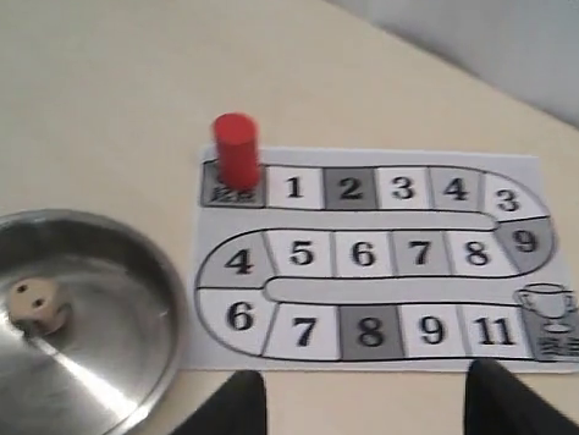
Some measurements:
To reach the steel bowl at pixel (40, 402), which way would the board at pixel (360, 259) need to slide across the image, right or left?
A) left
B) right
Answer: A) left
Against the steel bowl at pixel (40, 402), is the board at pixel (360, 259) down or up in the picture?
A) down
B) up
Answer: B) up
